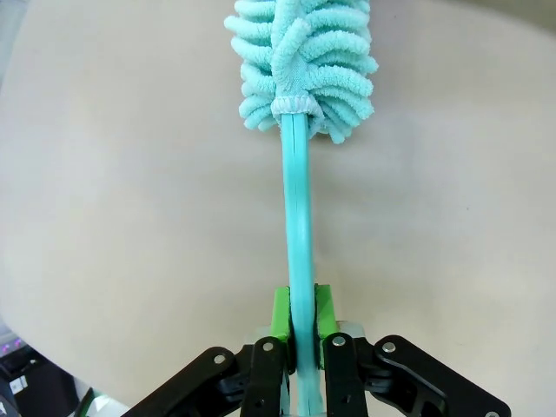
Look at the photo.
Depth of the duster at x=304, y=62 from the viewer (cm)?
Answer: I'd estimate 11.9 centimetres.
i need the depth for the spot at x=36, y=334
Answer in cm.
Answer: About 28.5 centimetres from the camera.
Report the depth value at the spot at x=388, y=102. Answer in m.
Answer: 0.189 metres from the camera.
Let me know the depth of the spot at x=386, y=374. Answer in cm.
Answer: It's 9.1 centimetres away.
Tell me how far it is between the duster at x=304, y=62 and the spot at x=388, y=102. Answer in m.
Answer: My estimate is 0.093 metres.
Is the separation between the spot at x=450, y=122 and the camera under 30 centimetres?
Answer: Yes
